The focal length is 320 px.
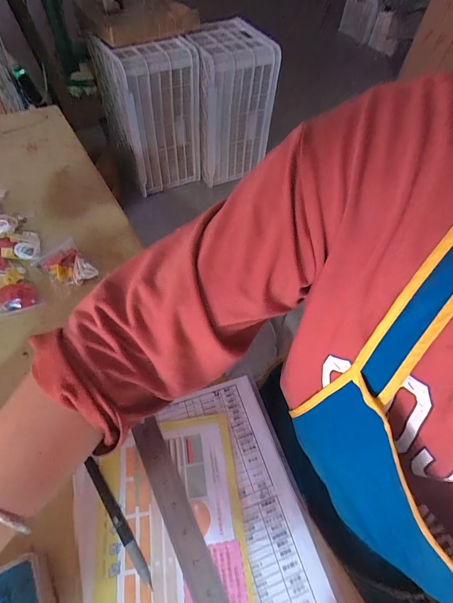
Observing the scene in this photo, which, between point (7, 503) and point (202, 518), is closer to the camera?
point (7, 503)

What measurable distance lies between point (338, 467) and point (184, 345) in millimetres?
195

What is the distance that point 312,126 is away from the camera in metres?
0.208

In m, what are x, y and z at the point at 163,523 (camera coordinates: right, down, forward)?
(-0.061, 0.214, 0.308)

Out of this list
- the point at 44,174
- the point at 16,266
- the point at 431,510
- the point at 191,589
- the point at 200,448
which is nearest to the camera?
the point at 431,510

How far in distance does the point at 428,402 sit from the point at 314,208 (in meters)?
0.150

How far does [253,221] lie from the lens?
22.0 cm

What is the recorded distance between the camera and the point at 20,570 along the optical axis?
0.867 feet

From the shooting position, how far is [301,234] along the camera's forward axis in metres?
0.213

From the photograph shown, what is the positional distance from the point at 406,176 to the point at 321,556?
0.342 metres

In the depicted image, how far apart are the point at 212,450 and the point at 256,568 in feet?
0.358

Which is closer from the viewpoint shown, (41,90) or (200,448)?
(200,448)

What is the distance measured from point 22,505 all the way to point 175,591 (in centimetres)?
17.2

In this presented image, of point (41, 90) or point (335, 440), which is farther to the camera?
point (41, 90)

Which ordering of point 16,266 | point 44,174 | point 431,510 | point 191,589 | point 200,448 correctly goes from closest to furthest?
point 431,510, point 191,589, point 200,448, point 16,266, point 44,174

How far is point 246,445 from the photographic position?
355 mm

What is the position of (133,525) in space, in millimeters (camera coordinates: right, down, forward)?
(-90, 217, 308)

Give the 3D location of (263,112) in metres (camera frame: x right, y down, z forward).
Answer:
(0.178, -0.908, 1.529)

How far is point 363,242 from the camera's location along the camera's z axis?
199mm

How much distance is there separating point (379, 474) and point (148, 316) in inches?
9.14

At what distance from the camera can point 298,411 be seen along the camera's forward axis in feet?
0.977

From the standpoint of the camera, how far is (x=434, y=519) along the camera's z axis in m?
0.239

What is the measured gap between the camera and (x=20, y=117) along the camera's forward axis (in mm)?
702
